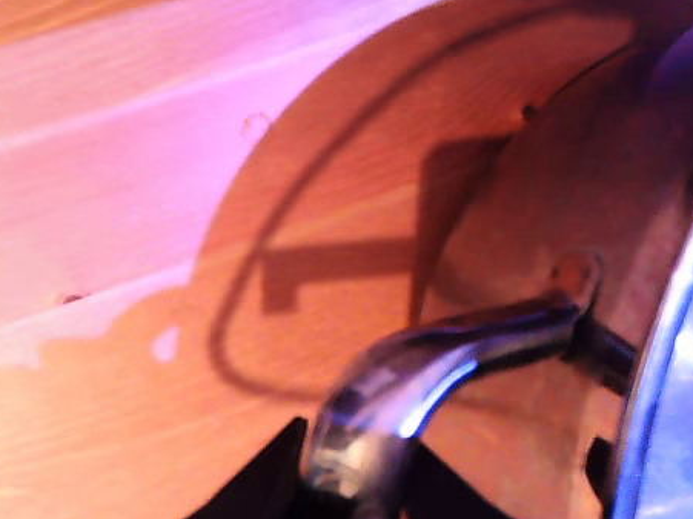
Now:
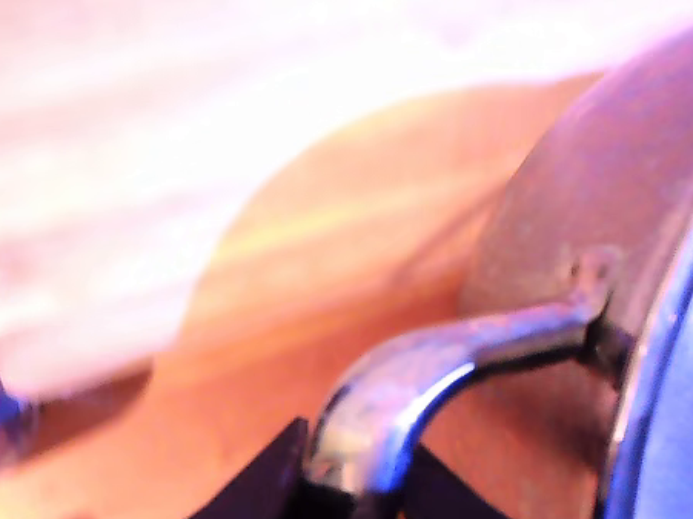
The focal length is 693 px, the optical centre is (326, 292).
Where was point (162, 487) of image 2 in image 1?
out of view
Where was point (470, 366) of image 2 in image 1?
moved
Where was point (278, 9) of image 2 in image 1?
out of view
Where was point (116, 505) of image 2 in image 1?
out of view
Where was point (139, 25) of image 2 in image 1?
out of view
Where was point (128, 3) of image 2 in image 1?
out of view
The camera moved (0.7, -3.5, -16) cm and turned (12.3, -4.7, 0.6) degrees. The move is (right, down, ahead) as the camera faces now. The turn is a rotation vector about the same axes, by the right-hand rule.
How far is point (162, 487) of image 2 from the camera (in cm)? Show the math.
Match in image 1: out of view, so can't triangulate
Estimated depth ~ 34.8 cm
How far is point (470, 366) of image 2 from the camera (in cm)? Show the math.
Match in image 1: it moved, so can't triangulate
Estimated depth ~ 9.2 cm
